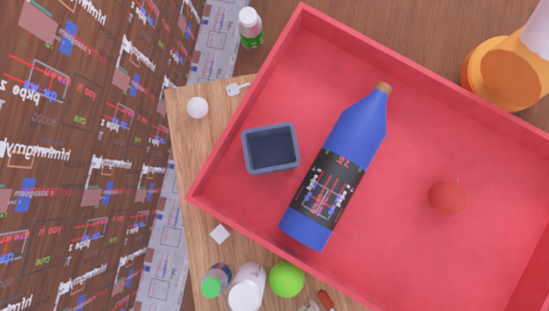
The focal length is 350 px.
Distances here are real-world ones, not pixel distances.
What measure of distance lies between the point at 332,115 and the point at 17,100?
1.792 ft

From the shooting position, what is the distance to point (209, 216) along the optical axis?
65.9 centimetres

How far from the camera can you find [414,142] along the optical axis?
66.1cm

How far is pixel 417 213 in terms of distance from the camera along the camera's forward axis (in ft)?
2.126

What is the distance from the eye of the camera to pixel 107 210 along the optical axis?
0.964 m

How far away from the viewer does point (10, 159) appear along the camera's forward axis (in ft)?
1.937

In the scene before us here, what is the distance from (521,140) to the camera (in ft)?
2.088

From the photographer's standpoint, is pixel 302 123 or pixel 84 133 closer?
pixel 302 123

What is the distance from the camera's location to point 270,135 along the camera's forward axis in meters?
0.665

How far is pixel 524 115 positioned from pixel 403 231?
323mm

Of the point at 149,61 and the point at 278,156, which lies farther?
the point at 149,61

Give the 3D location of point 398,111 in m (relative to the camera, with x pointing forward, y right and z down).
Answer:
(0.667, 0.237, -0.085)

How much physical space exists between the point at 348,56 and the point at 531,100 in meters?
0.310

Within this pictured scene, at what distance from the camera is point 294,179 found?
0.659 metres

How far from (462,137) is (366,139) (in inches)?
8.69

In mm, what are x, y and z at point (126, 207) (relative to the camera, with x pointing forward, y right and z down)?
(1083, -459, 162)

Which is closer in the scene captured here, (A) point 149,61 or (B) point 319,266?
(B) point 319,266
